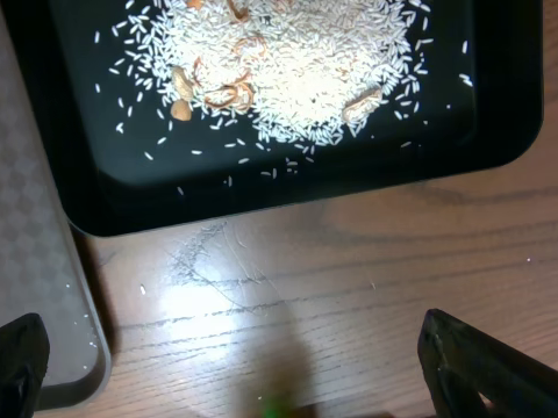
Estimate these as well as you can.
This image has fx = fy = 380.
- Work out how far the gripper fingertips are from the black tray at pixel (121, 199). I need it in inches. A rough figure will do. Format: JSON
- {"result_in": 7}
